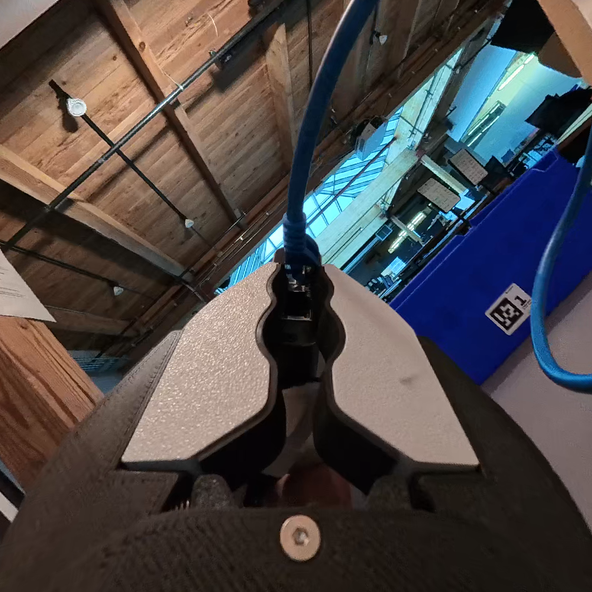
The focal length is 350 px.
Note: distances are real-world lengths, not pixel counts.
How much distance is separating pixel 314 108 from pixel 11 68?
3093mm

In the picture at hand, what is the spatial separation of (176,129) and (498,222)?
391.9 centimetres

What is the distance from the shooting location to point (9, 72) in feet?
7.263

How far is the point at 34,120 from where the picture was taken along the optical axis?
99.54 inches

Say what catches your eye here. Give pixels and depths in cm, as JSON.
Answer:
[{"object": "blue bin", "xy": [492, 284], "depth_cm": 32.0}]

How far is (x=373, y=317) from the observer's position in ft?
0.328

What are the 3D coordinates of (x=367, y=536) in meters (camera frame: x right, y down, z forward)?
(0.010, 0.035, 0.050)

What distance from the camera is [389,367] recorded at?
0.083 meters

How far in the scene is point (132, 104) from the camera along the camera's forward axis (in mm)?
3020

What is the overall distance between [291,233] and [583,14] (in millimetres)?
450

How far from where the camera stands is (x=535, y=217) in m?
0.320

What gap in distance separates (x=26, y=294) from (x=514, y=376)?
1.223 m

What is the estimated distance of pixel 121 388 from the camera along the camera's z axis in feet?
0.258

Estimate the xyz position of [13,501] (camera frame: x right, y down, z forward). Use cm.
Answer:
(-52.9, 38.6, 66.2)

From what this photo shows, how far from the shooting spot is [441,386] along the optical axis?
78 mm
